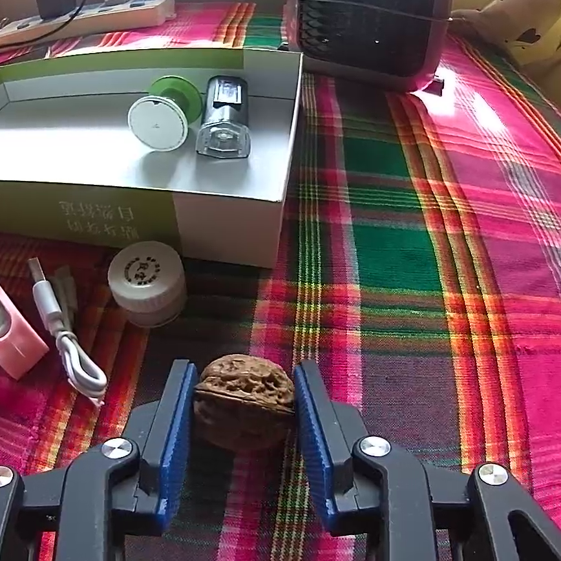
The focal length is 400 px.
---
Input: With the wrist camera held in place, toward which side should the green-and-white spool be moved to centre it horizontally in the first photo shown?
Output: right
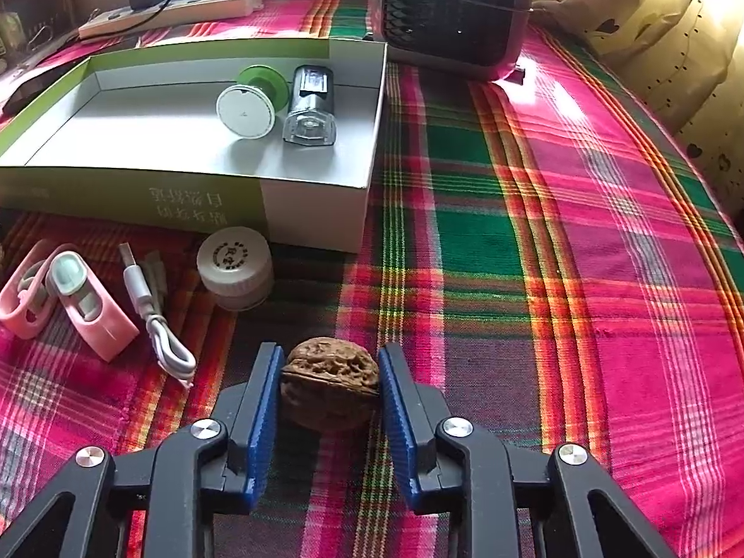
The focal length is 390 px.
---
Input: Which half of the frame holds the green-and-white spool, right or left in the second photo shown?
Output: left
